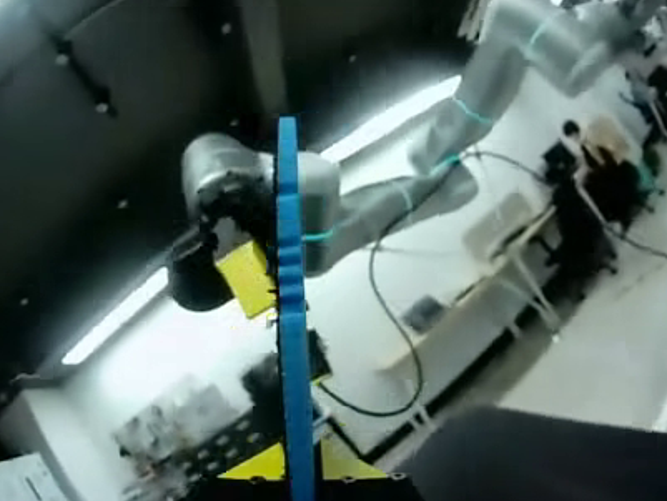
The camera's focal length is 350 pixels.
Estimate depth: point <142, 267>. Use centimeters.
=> 292 centimeters, roughly.
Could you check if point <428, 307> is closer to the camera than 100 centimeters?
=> no
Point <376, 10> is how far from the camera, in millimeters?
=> 2988 millimeters from the camera.
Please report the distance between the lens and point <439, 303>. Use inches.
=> 114 inches or so.
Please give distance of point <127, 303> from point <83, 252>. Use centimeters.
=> Approximately 84 centimeters.
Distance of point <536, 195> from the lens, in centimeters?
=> The camera is 369 centimeters from point <536, 195>.
